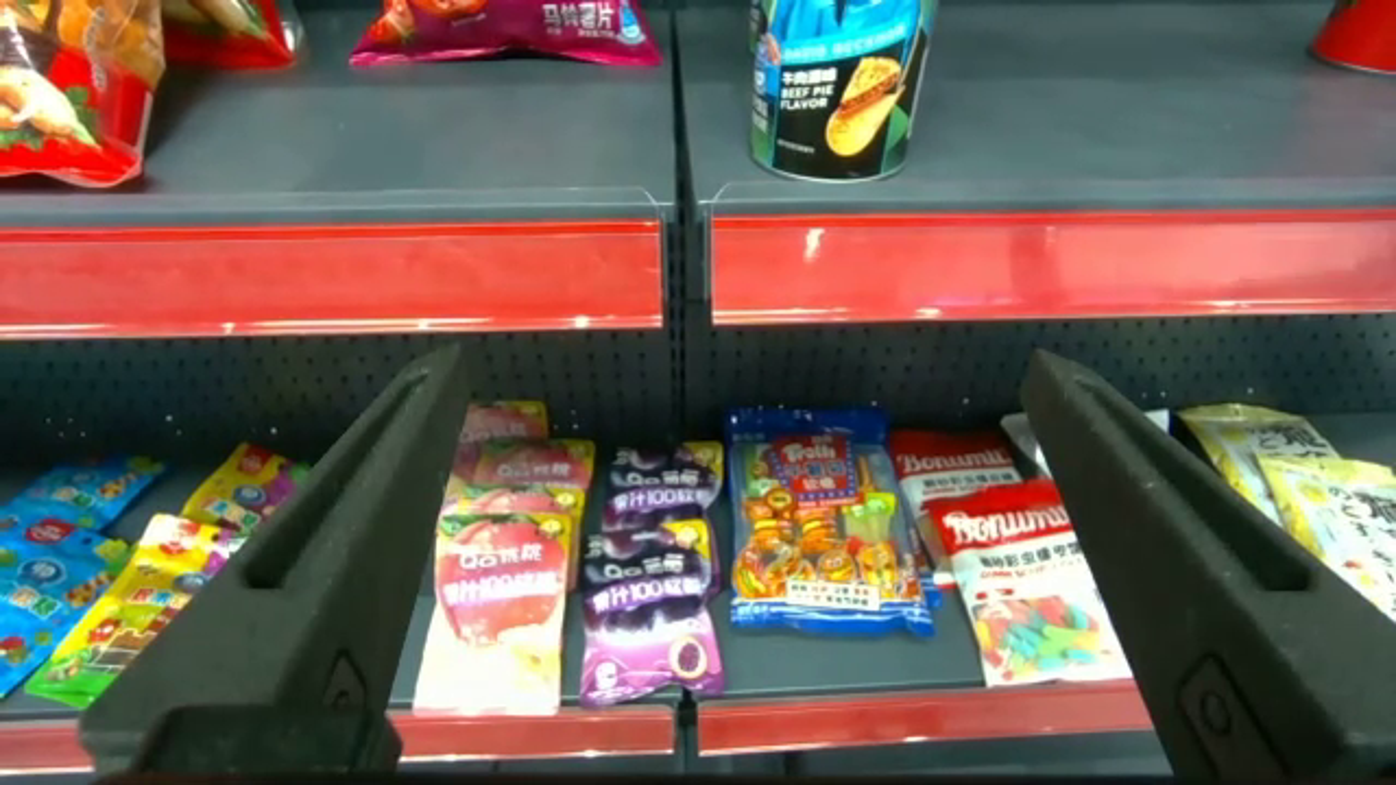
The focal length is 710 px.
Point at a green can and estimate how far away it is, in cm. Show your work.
Pixel: (840, 88)
Endpoints: (753, 90), (917, 90)
Apparent span = 917 - 753 = 164 px
Real span ≈ 6.1 cm
Depth = focal length · real span / apparent span = 710 · 6.1 / 164 = 26.4 cm
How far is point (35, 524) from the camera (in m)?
0.662
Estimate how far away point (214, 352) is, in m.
0.644
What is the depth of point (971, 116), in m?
0.319
